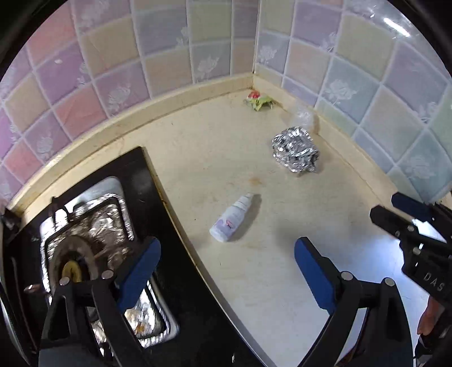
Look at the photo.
**How wide does the hand have to open to take the small white spray bottle? Use meters.**
0.027

**How far is the foil-lined gas hob from where the picture was taken? Use meters.**
0.184

**Estimate how far the foil-lined gas hob at (84, 226) lies from the small white spray bottle at (233, 217) in the physical scene. Use meters.**
0.212

**Let me know the depth of the stove. Use meters.**
0.227

**What is the longest dimension of the small white spray bottle? Use meters.**
0.076

